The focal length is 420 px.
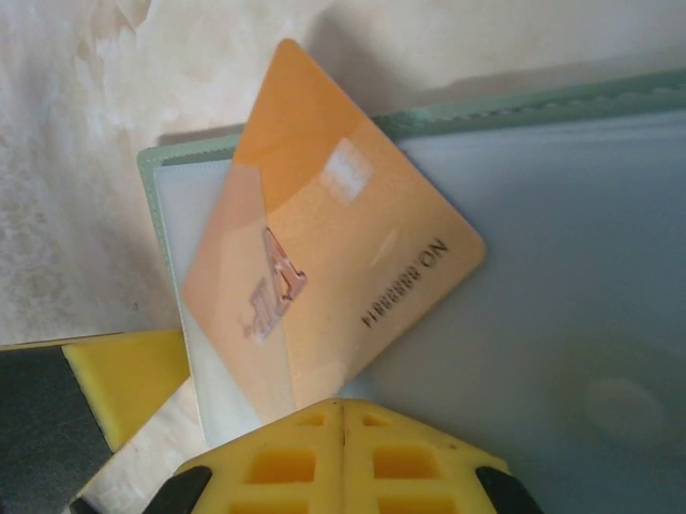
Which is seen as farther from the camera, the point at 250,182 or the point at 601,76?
the point at 250,182

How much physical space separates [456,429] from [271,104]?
0.231ft

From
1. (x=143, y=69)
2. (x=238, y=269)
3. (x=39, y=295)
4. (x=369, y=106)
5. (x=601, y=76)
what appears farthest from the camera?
(x=39, y=295)

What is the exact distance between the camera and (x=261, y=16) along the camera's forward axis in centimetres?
9.3

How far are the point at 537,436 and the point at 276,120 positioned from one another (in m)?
0.073

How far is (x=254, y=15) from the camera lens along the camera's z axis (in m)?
0.094

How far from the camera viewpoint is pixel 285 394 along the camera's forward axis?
4.19 inches

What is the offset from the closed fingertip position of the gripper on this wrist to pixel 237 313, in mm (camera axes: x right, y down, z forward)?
(-29, -22, 19)

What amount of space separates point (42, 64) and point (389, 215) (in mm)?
193

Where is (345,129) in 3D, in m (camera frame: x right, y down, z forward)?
(0.000, -0.023, 0.072)

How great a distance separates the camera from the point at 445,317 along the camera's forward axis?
71 millimetres

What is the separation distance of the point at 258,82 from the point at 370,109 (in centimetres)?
3.3

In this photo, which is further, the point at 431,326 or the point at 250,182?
the point at 250,182

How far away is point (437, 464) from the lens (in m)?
0.067

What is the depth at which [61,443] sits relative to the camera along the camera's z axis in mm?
121

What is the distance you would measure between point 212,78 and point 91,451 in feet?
0.368

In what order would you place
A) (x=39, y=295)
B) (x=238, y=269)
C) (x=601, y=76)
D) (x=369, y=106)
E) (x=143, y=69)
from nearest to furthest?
(x=601, y=76)
(x=369, y=106)
(x=238, y=269)
(x=143, y=69)
(x=39, y=295)

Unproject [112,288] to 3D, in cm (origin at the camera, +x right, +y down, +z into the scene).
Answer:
(-10.9, 1.3, 19.7)

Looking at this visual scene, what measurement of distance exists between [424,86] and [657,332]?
0.168ft

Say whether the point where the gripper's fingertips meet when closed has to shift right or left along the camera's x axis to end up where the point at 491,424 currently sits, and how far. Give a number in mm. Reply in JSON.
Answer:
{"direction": "right", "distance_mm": 24}

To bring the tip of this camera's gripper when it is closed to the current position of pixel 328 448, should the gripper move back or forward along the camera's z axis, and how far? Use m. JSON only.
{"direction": "back", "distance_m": 0.024}

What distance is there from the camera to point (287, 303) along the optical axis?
9.6cm

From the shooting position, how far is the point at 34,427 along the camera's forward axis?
12.0 centimetres

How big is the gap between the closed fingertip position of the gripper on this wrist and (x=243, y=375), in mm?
38

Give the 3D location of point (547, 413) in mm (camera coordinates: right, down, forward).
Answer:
(31, 24, 65)

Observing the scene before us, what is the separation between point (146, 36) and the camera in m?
0.124

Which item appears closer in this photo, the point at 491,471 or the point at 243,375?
the point at 491,471
